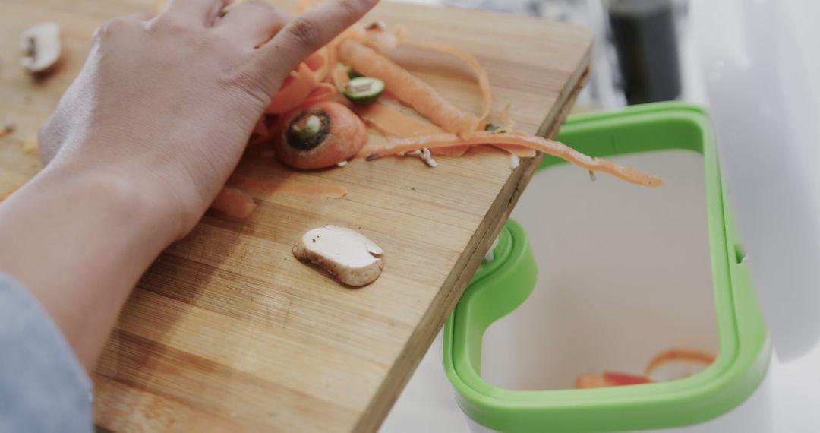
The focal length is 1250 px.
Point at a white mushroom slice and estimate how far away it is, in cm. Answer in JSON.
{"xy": [342, 254], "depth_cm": 51.9}
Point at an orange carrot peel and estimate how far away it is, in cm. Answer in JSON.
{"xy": [519, 141], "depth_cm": 56.5}
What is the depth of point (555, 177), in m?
0.66
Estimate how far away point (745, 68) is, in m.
0.51
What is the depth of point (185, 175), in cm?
53.5
